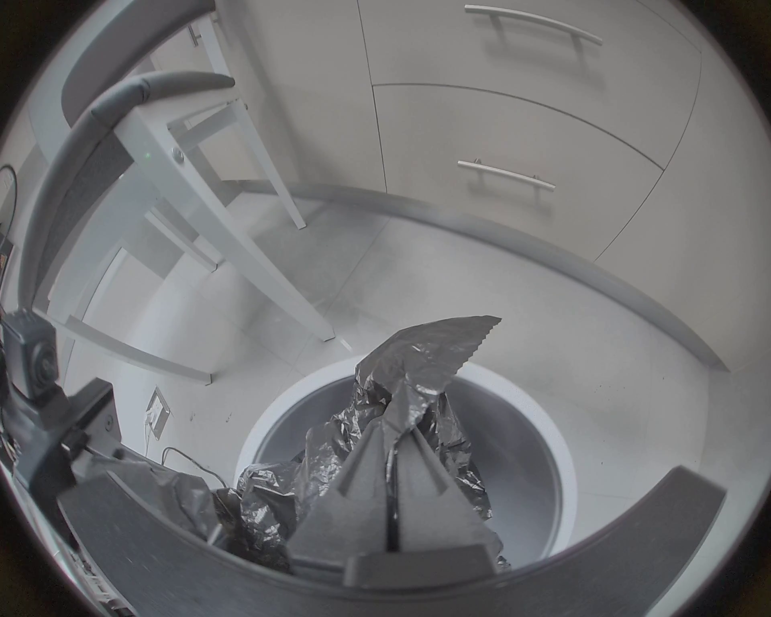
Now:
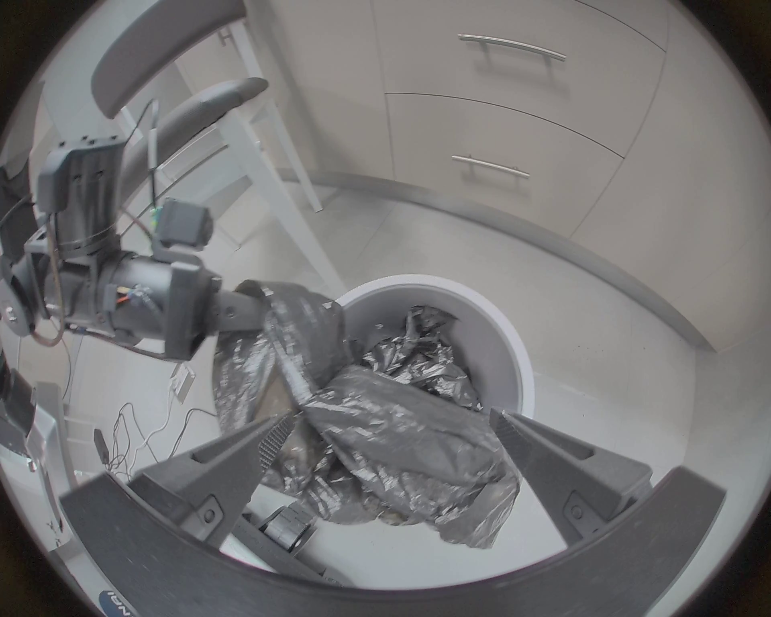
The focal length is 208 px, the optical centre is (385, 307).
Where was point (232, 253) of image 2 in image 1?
[208, 274]
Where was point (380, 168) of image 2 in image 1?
[369, 179]
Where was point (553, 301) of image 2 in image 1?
[572, 334]
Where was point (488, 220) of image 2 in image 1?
[496, 239]
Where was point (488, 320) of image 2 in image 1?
[523, 423]
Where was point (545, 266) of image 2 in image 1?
[562, 292]
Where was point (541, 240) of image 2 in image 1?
[556, 261]
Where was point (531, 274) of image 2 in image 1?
[547, 303]
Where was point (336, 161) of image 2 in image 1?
[320, 171]
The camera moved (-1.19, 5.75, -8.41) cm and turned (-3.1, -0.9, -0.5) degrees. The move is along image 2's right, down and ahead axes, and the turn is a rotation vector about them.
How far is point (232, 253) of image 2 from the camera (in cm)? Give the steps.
In image 1: (208, 274)
Lens distortion: too large to triangulate
Depth: about 63.9 cm
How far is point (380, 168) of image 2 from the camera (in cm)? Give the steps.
In image 1: (369, 179)
Lens distortion: too large to triangulate
Depth: about 48.2 cm
